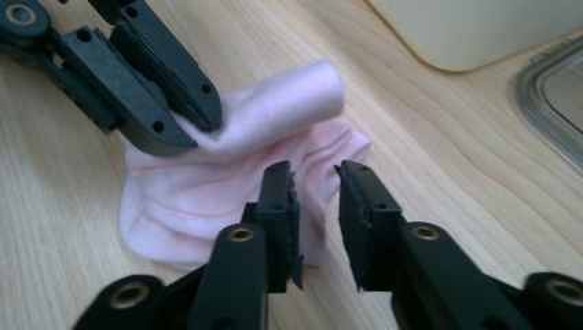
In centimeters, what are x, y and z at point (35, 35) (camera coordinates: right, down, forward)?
(-5.9, -3.0, 6.9)

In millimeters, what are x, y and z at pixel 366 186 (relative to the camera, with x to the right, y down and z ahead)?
(19, 5, 74)

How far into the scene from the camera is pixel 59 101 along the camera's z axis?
0.141 meters

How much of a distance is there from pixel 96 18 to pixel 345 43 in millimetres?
144

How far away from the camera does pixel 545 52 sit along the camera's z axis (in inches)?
7.28

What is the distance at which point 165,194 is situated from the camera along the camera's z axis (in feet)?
0.359

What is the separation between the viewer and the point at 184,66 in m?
0.089

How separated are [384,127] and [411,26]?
0.214ft

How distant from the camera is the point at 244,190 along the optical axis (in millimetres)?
108

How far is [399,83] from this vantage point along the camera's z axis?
0.547 feet

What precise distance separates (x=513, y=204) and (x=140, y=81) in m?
0.161

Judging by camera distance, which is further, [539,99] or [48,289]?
[539,99]

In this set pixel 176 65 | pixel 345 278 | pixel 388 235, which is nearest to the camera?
pixel 388 235

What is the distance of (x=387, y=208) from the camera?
64 millimetres

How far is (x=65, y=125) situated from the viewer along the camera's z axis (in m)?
0.136

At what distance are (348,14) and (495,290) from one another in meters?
0.185

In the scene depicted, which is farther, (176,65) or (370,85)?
(370,85)

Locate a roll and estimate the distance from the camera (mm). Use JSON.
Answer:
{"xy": [275, 103], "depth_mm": 96}
